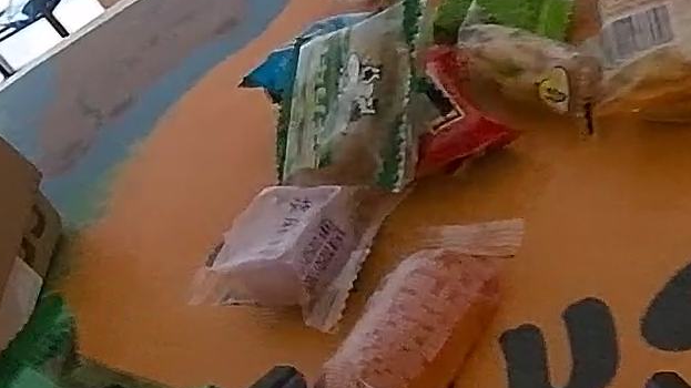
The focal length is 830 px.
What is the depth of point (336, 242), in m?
0.236
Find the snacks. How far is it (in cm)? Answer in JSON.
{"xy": [500, 43], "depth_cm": 25.6}
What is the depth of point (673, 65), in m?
0.216
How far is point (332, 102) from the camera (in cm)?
26.0
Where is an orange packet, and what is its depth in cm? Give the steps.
Pixel: (417, 343)
Edge pixels: (369, 299), (471, 352)
Span in the image = √((471 − 369)² + (352 − 299)²) = 115 px
Real span ≈ 2.9 cm
Distance = focal length × real span / span in the image = 830 × 2.9 / 115 = 20.9 cm
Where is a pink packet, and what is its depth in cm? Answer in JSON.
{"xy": [295, 248], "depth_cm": 23.1}
